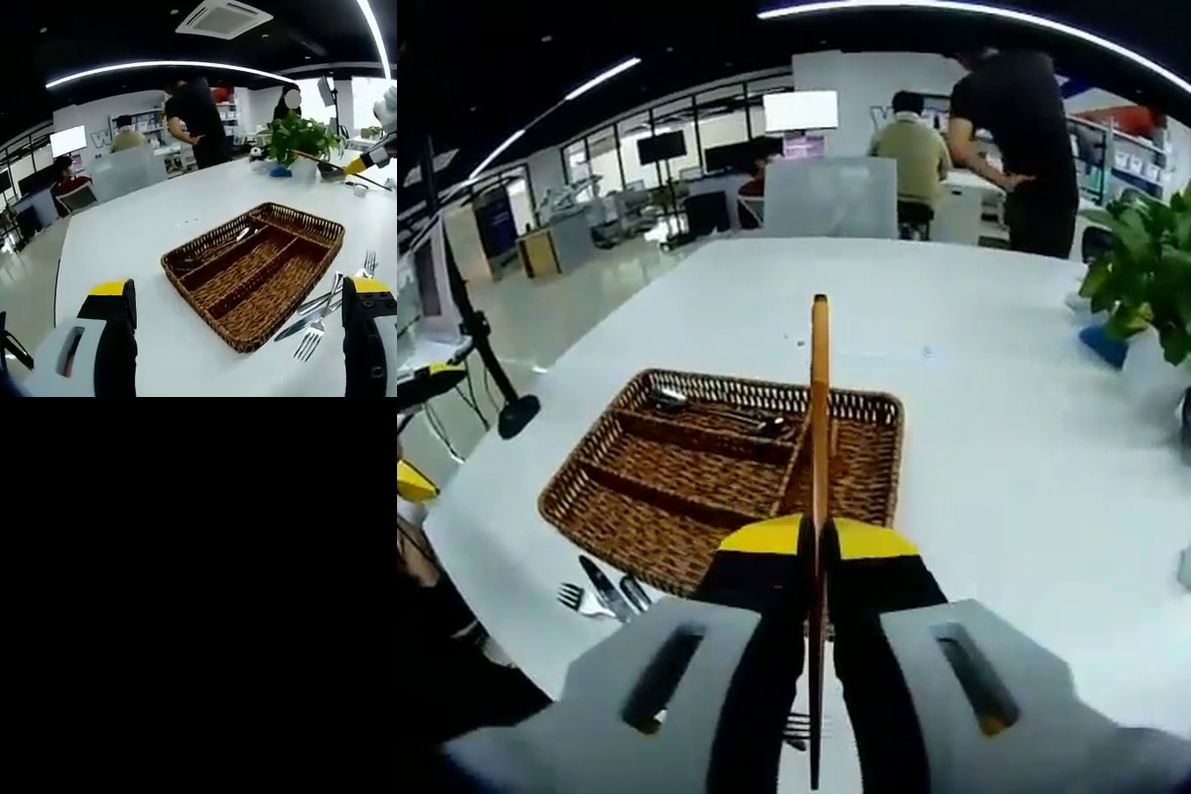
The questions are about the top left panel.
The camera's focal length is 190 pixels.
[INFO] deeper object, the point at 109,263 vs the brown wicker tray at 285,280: The point at 109,263
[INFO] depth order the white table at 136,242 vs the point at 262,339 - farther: The white table at 136,242
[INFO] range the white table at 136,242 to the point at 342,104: 575.4 centimeters
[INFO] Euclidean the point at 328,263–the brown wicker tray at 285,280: 10.0 centimeters
